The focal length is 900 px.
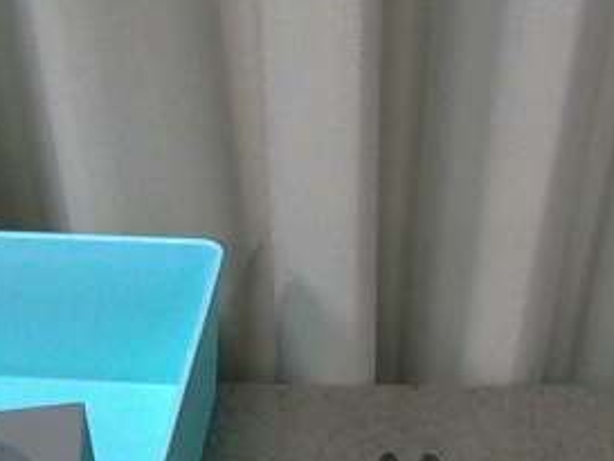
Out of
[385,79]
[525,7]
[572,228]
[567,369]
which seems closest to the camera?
[525,7]

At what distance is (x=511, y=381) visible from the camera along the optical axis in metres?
0.56

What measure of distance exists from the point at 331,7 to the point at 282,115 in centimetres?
6.9

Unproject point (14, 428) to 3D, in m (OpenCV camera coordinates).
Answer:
(-0.130, 0.088, 0.394)

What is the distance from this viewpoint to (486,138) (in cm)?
49.0

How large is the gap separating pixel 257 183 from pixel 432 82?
0.12 metres

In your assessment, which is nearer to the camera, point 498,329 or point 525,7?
point 525,7

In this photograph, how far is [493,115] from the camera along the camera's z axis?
48.1 cm

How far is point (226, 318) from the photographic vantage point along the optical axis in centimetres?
57.0

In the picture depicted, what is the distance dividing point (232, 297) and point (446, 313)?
5.30 inches

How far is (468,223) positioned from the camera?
52.2 cm

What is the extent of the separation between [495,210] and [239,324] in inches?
7.19

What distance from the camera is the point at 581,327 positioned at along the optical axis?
0.57m

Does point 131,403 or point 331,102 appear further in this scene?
point 131,403

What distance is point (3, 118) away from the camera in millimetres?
526

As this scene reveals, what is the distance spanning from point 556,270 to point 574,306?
0.138 feet

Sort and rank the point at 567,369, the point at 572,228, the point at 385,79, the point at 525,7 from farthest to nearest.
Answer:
the point at 567,369, the point at 572,228, the point at 385,79, the point at 525,7

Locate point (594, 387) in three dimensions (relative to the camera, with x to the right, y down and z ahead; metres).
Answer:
(0.192, 0.105, 0.591)

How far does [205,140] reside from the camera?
514mm

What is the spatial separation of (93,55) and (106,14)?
0.02 meters

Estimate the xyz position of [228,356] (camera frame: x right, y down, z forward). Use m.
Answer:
(-0.051, 0.083, 0.584)

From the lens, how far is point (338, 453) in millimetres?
494

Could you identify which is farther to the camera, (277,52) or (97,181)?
(97,181)
